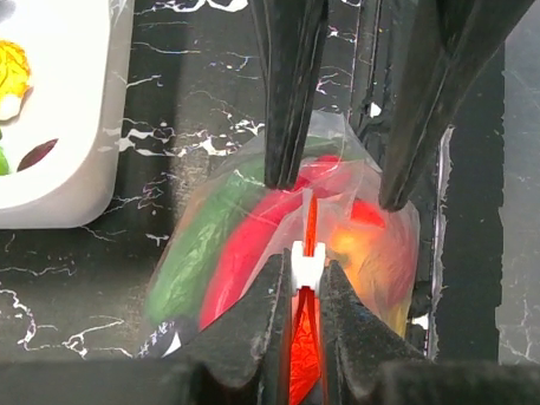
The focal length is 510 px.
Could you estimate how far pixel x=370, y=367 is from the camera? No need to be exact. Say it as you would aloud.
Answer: seven centimetres
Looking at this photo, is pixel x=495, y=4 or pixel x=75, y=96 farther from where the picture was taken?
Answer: pixel x=75, y=96
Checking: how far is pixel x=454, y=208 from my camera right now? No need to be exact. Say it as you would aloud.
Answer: forty centimetres
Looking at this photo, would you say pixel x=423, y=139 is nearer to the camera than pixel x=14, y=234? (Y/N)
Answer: Y
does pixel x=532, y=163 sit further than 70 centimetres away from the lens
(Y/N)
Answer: N
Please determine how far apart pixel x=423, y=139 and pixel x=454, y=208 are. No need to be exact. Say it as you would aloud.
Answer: twenty-nine centimetres
